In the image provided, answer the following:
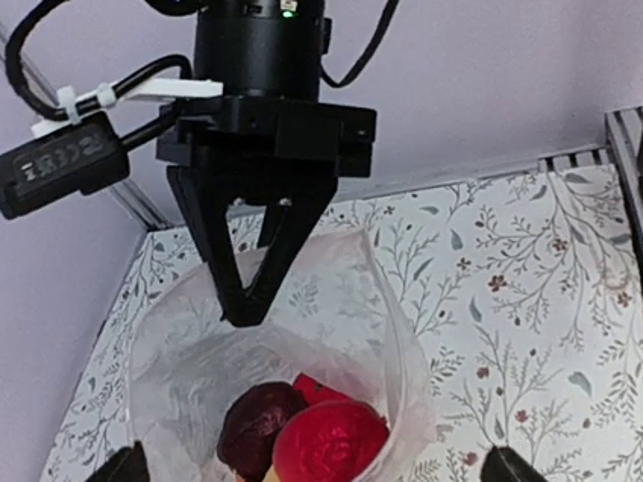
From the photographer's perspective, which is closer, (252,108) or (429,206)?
(252,108)

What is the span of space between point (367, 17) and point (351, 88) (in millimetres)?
101

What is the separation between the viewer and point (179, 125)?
0.208m

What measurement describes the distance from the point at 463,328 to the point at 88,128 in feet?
1.323

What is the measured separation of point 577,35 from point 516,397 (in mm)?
388

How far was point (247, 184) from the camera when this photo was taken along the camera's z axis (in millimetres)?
203

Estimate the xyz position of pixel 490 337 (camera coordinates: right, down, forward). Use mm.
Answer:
(159, 92, 466)

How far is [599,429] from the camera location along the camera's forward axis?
0.364m

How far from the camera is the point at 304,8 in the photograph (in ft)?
0.638

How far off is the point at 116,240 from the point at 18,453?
380mm

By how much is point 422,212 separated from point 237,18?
443mm

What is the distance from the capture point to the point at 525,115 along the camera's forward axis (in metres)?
0.589

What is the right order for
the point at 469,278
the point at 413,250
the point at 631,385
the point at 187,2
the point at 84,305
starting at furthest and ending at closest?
the point at 84,305
the point at 413,250
the point at 469,278
the point at 631,385
the point at 187,2

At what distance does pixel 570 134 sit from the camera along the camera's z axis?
23.43 inches

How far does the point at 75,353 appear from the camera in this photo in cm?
70.1

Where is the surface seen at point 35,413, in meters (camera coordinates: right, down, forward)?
(-0.396, 0.245, 0.620)

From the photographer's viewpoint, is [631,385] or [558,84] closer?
[631,385]

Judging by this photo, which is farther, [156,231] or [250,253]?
[156,231]

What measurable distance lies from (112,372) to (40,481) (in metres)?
0.199

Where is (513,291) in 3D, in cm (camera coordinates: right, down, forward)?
(18.8, 5.1, 48.4)

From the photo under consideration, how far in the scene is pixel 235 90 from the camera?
194mm

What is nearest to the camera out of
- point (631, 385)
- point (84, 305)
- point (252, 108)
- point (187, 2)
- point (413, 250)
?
point (252, 108)

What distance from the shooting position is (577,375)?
0.403m
